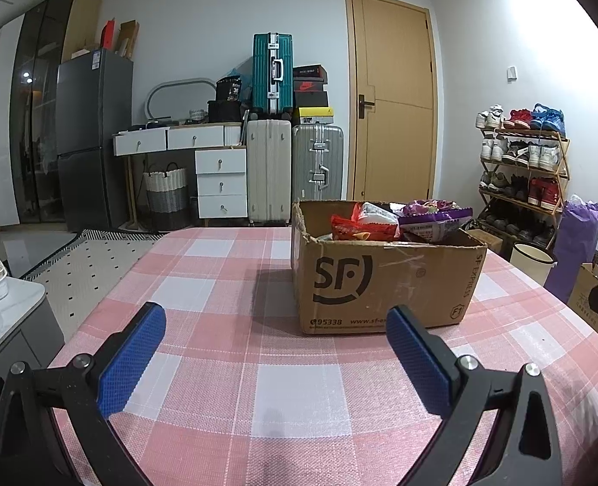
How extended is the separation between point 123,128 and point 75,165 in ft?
1.94

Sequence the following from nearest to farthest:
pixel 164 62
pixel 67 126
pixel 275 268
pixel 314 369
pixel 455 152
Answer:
1. pixel 314 369
2. pixel 275 268
3. pixel 67 126
4. pixel 164 62
5. pixel 455 152

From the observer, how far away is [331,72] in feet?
8.28

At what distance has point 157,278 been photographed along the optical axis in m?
0.41

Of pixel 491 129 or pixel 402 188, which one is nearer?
pixel 491 129

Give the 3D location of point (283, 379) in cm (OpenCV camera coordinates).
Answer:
(-1.3, 13.6, 24.0)

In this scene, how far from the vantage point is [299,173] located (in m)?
2.11

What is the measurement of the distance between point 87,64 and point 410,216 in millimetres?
2776

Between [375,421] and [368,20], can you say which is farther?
[368,20]

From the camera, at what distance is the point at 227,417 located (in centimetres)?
18.9

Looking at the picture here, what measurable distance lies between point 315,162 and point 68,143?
7.671 feet

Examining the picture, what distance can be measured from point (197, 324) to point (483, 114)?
273.7 centimetres

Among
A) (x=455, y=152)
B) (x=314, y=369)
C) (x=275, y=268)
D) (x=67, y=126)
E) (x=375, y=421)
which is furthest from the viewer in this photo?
(x=455, y=152)

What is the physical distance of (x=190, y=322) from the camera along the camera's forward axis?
31.2 centimetres

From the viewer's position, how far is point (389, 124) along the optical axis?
9.666 feet

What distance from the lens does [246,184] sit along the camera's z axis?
2110 millimetres

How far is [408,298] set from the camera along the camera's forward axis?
0.28 m

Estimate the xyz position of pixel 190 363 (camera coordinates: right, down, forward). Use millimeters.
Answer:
(-113, 130, 246)

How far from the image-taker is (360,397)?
8.58 inches

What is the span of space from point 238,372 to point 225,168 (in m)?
2.00

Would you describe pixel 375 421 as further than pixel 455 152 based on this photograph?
No

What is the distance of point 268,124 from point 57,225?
8.275 feet

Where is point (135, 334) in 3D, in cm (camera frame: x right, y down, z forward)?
(-5.8, 3.4, 7.9)
